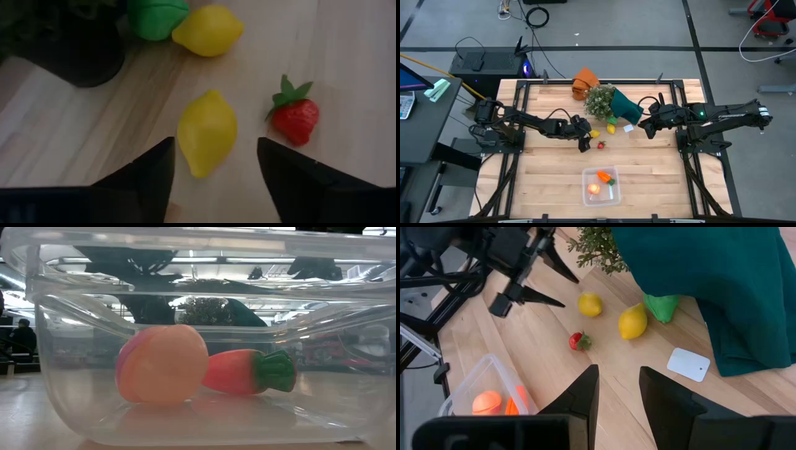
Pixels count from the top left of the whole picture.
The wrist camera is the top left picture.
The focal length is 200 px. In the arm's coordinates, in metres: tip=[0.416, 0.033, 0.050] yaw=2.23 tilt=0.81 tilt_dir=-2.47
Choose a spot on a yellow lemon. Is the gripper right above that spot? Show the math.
Yellow lemon: at (207, 131)
Spot straight below the gripper: (214, 162)
Offset right in the picture ≈ -0.005 m
Offset up in the picture ≈ 0.016 m
Picture right, in the arm's axes = (cos(yaw), sin(yaw)) = (cos(2.23), sin(2.23)) = (-0.612, 0.790)
Picture up, in the arm's axes = (-sin(yaw), cos(yaw)) = (-0.790, -0.612)
Move = offset right × picture right + offset up × picture up = -0.005 × (-0.612, 0.790) + 0.016 × (-0.790, -0.612) = (-0.010, -0.014) m
Goal = tip + move = (0.416, 0.033) + (-0.010, -0.014) = (0.406, 0.019) m
Distance to move = √((-0.010)² + (-0.014)²) = 0.017 m
Lined up (within 0.02 m)? 0.017 < 0.02, so yes
